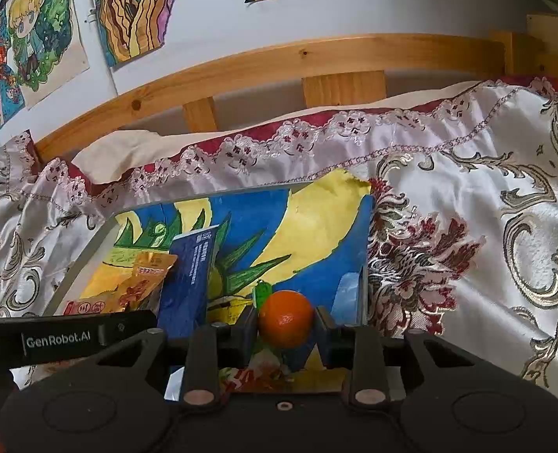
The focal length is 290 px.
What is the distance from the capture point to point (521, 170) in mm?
200

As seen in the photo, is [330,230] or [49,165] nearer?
[330,230]

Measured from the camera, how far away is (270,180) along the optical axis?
0.340m

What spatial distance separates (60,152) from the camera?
18.99 inches

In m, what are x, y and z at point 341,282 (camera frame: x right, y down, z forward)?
(0.045, 0.040, 0.206)

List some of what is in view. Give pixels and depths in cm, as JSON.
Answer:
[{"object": "gold packet", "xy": [145, 282], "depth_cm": 20.4}, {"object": "small orange", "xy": [286, 317], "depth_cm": 13.1}, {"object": "patterned satin bedspread", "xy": [477, 227], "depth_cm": 19.4}]

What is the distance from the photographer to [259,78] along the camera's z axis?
38.6 centimetres

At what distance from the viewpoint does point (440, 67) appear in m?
0.329

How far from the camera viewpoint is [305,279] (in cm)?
23.7

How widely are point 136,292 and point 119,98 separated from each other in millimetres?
396

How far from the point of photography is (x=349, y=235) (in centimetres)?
24.3

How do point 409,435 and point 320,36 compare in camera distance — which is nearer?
point 409,435

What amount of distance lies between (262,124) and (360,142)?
0.379 ft

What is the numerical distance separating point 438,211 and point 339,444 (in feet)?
0.810

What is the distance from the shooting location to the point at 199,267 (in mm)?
204

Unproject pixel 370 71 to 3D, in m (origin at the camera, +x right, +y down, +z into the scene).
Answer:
(0.126, -0.220, 0.356)

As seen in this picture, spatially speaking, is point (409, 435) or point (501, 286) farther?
point (501, 286)

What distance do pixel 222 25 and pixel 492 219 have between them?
18.47 inches
